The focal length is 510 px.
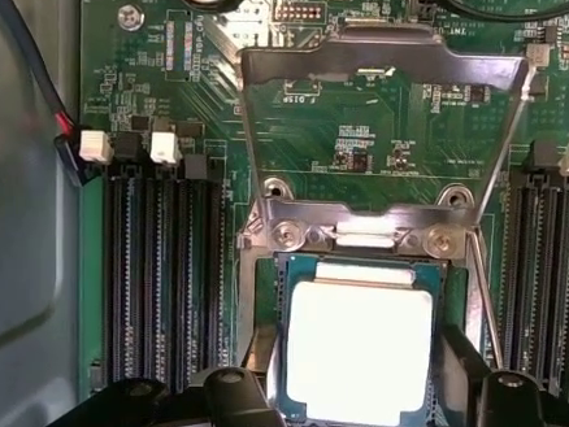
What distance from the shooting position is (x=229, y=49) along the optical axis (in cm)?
15.7

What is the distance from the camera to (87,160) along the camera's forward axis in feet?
0.489

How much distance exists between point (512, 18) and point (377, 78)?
41 millimetres

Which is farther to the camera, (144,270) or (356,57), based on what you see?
(144,270)

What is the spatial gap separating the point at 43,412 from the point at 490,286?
0.142 meters

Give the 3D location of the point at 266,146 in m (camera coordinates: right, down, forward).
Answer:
(-0.005, -0.021, 0.159)

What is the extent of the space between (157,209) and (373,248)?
0.067m

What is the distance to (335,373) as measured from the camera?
5.97 inches

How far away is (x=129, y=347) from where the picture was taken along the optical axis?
16.8 cm

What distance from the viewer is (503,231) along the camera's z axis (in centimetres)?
15.2

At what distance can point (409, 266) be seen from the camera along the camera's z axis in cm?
15.0

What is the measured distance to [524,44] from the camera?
14.7 centimetres

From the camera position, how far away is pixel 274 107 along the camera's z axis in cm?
15.7

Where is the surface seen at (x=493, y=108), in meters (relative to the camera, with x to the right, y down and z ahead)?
(0.063, -0.032, 0.150)

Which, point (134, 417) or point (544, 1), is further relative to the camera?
point (544, 1)

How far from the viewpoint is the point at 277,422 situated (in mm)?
86

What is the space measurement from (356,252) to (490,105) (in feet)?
0.197

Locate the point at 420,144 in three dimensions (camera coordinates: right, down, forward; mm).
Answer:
(41, -21, 153)

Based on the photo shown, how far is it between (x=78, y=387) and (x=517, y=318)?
143 mm

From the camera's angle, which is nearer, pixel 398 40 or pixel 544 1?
pixel 398 40

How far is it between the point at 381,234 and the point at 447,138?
0.118 feet
